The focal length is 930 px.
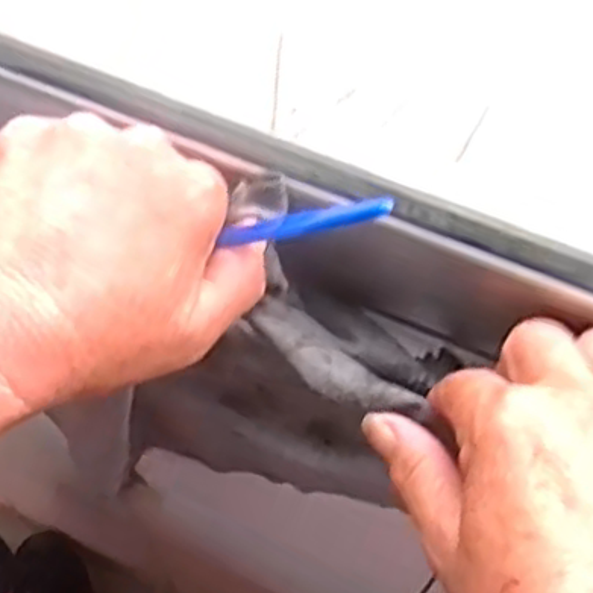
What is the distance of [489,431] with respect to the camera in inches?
11.30

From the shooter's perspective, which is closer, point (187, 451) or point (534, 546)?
point (534, 546)

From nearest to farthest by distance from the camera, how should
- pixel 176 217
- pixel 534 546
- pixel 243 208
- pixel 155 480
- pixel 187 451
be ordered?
pixel 534 546, pixel 176 217, pixel 243 208, pixel 187 451, pixel 155 480

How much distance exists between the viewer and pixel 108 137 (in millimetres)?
299

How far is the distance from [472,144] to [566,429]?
4.291 feet

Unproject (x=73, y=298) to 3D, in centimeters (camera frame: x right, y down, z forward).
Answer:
(-6.8, 0.1, 28.2)

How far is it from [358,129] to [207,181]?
51.13 inches

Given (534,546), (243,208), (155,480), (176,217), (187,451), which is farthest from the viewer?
(155,480)

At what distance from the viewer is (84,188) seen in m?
0.291

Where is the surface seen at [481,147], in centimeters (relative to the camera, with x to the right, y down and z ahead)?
(28.6, -22.8, 154.3)

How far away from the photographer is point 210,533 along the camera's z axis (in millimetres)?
821

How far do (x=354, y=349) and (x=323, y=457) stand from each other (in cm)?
4.8

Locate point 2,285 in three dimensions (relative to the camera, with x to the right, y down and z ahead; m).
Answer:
(-0.090, -0.003, 0.278)

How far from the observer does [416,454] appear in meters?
0.323

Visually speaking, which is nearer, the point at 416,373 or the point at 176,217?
the point at 176,217

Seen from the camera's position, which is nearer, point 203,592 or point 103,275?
point 103,275

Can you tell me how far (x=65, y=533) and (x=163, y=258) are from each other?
720 millimetres

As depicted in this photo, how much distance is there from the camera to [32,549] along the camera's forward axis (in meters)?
0.921

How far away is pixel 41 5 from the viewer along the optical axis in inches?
66.24

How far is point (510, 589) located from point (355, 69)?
1410 mm

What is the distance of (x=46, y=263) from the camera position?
0.930ft

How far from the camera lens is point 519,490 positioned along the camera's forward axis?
0.901ft

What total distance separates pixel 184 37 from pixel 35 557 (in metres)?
1.035
